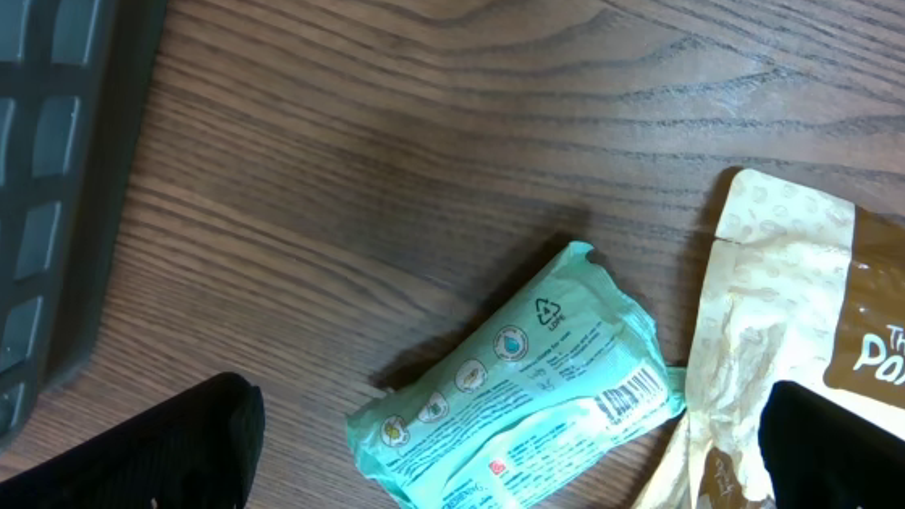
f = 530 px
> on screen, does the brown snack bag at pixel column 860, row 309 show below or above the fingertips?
above
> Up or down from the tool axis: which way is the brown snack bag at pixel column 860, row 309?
down
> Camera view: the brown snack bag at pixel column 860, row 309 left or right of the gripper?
right
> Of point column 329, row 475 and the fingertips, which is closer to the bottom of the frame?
point column 329, row 475
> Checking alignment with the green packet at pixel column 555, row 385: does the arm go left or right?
right
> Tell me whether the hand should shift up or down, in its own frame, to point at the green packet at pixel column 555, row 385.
down
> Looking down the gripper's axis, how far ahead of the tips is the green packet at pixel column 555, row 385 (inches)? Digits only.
3.1
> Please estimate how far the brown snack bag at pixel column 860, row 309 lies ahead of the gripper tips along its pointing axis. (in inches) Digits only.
2.8
